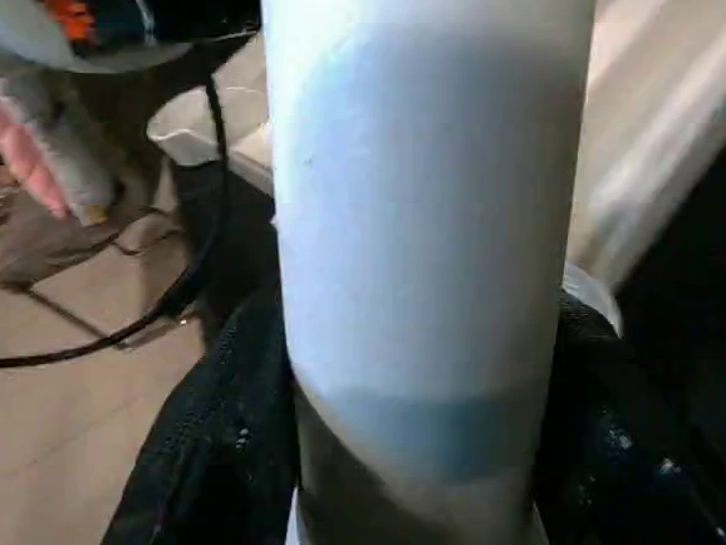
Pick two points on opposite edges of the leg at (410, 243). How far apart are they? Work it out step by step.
Real span ≈ 3.8 cm
Endpoints: (279, 243), (565, 243)
Span in the image = 565 - 279 = 286 px
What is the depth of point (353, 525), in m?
0.077
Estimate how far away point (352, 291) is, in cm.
6.1
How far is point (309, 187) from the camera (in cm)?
6.0
